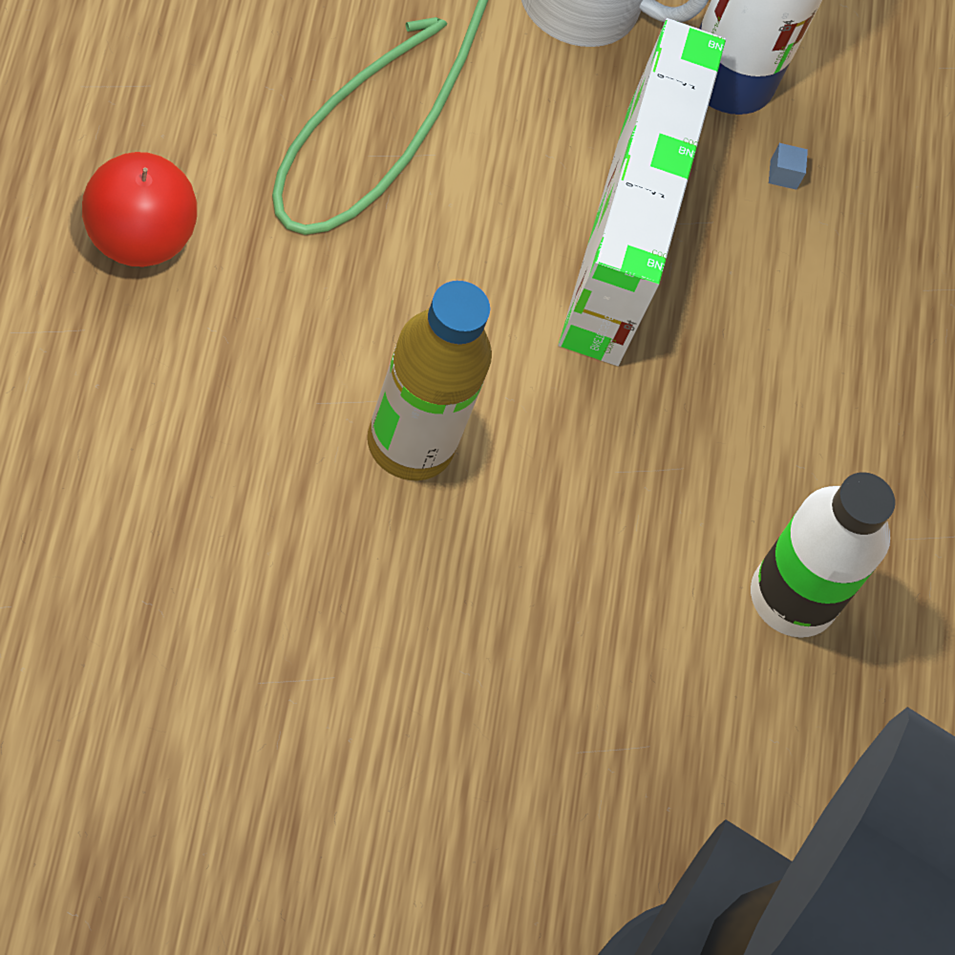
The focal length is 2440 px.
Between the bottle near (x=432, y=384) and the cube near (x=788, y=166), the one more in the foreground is the bottle.
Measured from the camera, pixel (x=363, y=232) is 1.42m away.
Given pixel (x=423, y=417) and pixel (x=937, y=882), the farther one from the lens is pixel (x=423, y=417).
